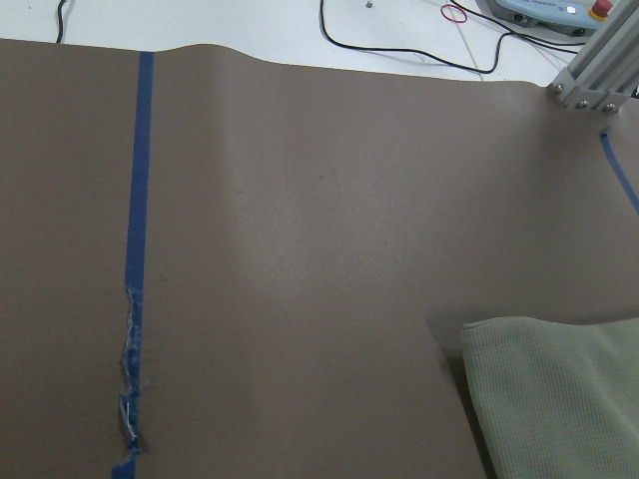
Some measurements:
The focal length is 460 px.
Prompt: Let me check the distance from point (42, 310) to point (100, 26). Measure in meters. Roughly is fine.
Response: I get 0.39 m.

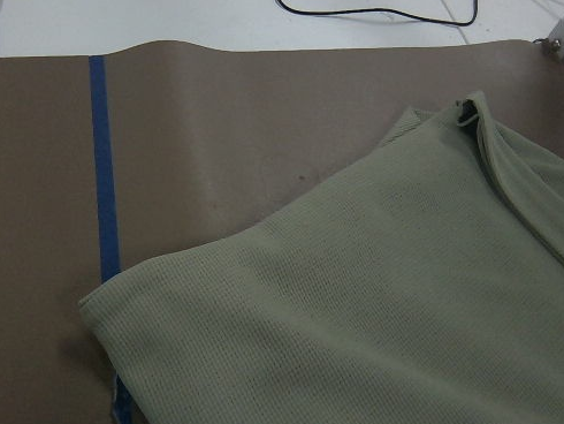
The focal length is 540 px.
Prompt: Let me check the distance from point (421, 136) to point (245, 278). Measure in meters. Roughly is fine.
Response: I get 0.17 m.

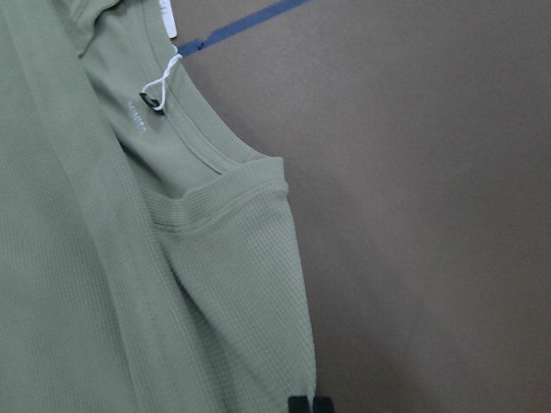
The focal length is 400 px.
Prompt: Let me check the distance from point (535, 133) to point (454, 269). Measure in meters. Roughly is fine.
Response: I get 0.10 m.

